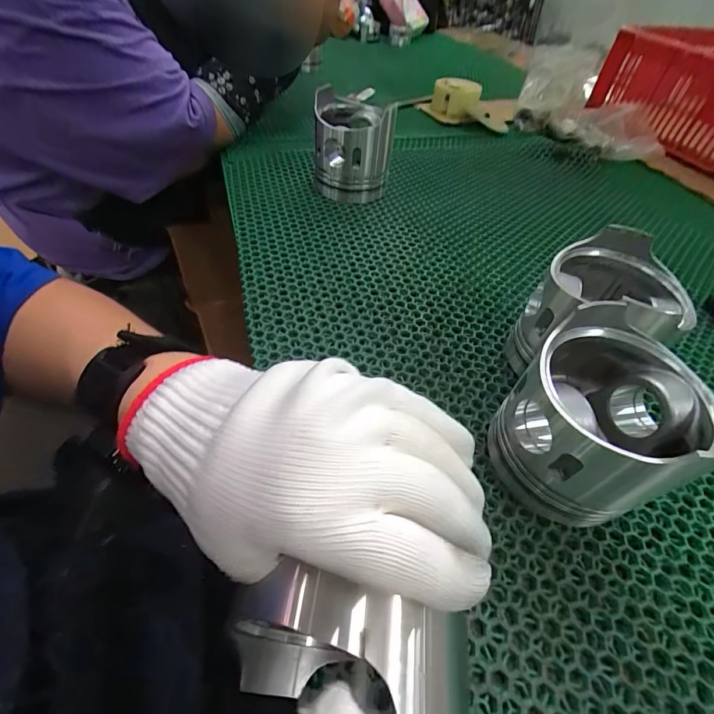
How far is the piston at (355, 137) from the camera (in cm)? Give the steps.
Edge pixels: (354, 96), (354, 203)
Real size: about 14.4 cm
Apparent size = 203 - 96 = 107 px
Focal length: about 370 px
Distance = focal length * real size / apparent size = 370 * 14.4 / 107 = 49.8 cm
